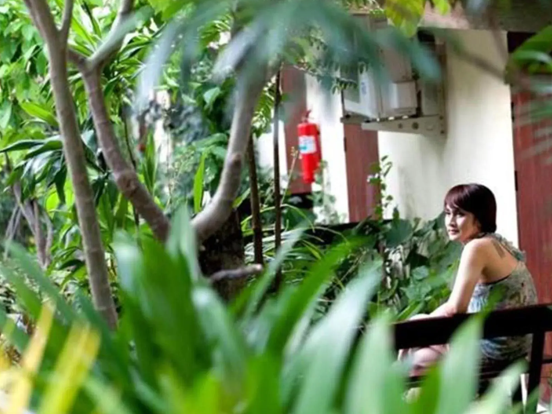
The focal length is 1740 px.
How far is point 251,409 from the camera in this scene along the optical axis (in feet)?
7.10

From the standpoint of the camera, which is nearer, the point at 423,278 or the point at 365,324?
the point at 365,324

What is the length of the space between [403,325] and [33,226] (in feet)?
20.1

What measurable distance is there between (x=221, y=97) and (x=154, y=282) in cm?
581

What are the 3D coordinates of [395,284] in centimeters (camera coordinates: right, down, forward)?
(67, 43, 974)

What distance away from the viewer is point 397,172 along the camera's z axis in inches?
482

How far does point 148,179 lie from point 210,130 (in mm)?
2050

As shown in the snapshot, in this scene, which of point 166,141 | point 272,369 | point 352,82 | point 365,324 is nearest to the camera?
point 272,369

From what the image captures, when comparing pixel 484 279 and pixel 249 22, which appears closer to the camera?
pixel 249 22

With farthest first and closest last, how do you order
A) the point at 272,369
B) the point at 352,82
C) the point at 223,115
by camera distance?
the point at 223,115 → the point at 352,82 → the point at 272,369

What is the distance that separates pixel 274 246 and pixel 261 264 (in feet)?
7.17

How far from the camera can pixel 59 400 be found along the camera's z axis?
7.26 ft

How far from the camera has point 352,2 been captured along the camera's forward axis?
10.6ft

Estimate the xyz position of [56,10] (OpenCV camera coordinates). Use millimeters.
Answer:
(-1119, -1003, 8856)

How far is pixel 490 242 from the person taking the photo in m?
6.89

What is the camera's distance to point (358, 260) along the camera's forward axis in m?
9.51

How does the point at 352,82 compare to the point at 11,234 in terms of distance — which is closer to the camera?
the point at 352,82

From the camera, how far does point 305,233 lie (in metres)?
9.52

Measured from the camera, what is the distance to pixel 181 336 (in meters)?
2.49

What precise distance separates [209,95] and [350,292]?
18.8 ft

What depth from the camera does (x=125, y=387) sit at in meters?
2.51

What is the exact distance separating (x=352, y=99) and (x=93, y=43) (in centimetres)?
400

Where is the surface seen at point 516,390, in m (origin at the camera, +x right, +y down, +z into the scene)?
(0.82, 0.62, 5.90)
